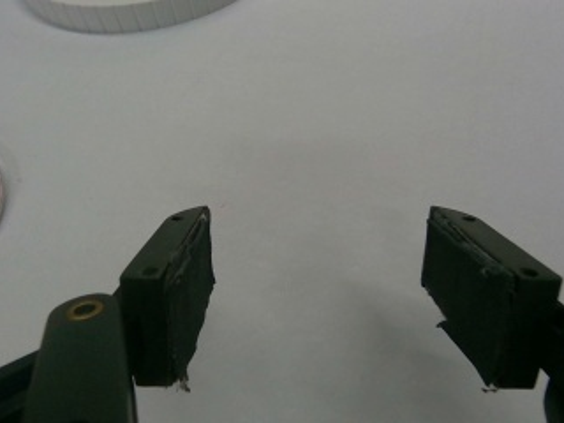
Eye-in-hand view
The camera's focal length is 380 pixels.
Q: Is the gap between the camera and the surface at (420, 302) smaller than 70 millimetres?
A. Yes B. No
A: B. No
Q: Is the gap between the camera and the surface at (238, 400) smaller than 65 millimetres?
A. Yes B. No
A: B. No
Q: Is the gap between the camera and the surface at (293, 367) smaller than 90 millimetres?
A. No B. Yes
A: A. No
